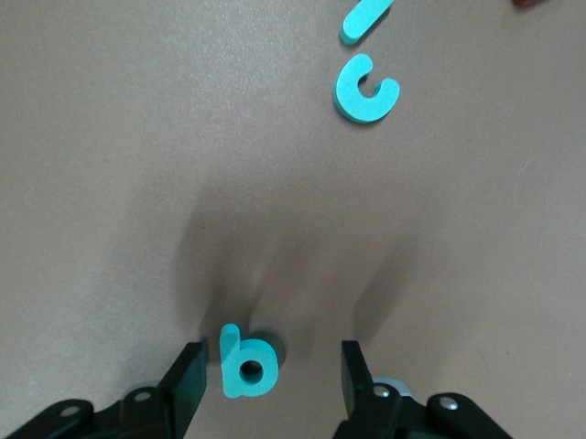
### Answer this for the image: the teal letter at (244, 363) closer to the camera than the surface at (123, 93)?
no

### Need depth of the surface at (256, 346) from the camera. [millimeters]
about 154 mm

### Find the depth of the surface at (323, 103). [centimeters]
about 14.6 cm

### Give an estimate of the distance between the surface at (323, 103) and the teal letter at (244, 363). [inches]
about 4.7 in

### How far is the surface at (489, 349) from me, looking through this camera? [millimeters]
about 174 mm

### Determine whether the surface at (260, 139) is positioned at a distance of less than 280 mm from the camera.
yes

